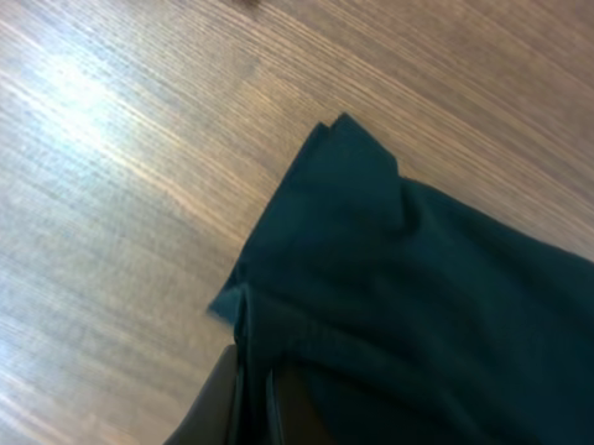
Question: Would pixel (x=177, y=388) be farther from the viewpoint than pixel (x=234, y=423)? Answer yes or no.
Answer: Yes

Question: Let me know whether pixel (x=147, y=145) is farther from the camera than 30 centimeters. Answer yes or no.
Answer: No

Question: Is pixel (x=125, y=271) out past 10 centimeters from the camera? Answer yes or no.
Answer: Yes

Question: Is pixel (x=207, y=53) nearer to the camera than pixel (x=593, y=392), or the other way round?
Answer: Pixel (x=207, y=53)

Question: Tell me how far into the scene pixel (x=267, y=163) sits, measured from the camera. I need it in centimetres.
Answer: Roughly 23.1 centimeters

